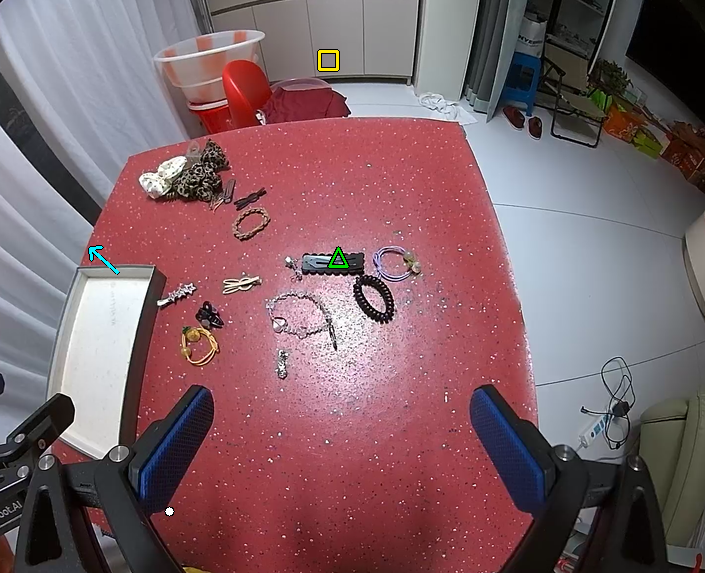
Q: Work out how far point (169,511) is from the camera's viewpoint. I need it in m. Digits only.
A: 0.252
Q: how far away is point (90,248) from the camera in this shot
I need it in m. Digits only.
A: 0.430
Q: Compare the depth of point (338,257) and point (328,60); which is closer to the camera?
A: point (338,257)
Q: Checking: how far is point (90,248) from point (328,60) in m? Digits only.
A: 1.615
